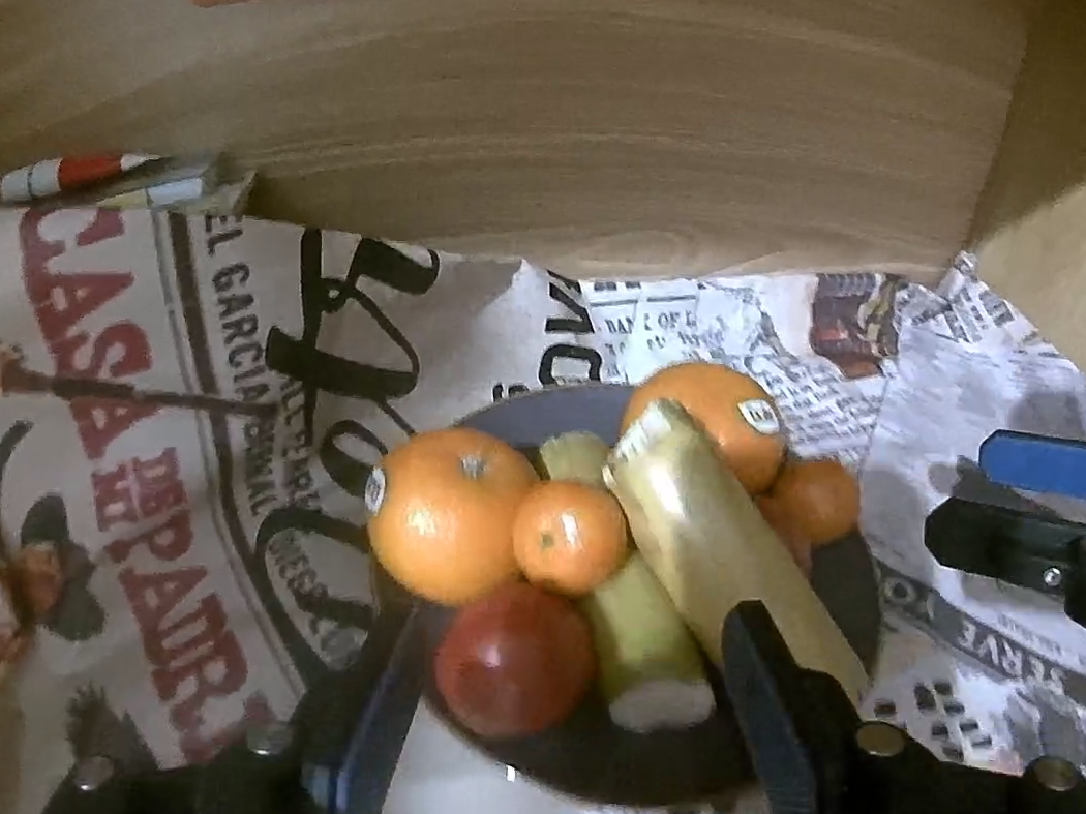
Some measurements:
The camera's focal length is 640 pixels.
**what's the camera-frame offset from the dark plate at pixel <590, 758> to the red tomato-like fruit at pixel <515, 664> (left/right, up/down, forward/back)?
1) left 2.1 centimeters, up 3.6 centimeters, back 1.4 centimeters
2) right 2.1 centimeters, up 3.6 centimeters, back 1.4 centimeters
3) left 2.1 centimeters, down 3.6 centimeters, back 1.4 centimeters
4) right 2.1 centimeters, down 3.6 centimeters, back 1.4 centimeters**
1

**Is the red tomato-like fruit at pixel <515, 664> too wide to fit in the gripper, which opens to 2 centimeters?
1) No
2) Yes**
2

